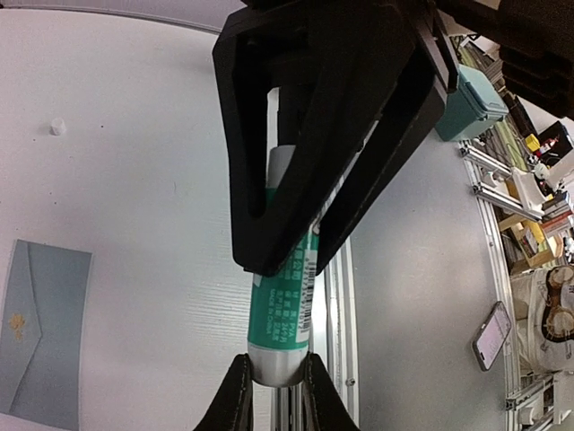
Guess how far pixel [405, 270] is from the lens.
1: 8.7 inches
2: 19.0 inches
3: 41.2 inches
2
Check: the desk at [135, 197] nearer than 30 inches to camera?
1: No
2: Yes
2
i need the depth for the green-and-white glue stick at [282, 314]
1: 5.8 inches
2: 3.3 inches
2
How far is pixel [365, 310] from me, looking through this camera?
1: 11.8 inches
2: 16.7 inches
2
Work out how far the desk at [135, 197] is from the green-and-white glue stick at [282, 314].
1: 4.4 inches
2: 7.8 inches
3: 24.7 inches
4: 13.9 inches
4
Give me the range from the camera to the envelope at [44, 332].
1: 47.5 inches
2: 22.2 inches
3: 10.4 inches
3
